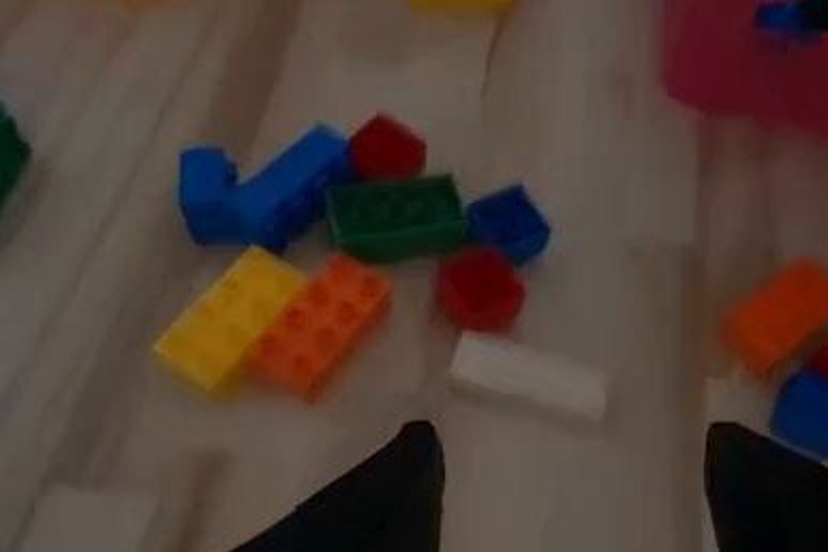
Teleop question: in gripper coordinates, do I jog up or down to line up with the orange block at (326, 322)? Down.
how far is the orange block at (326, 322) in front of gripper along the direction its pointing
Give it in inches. 7.6 in.
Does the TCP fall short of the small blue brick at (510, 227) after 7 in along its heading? Yes.
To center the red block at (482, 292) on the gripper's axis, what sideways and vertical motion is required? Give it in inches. Left by 1.1 in, then down by 1.3 in.
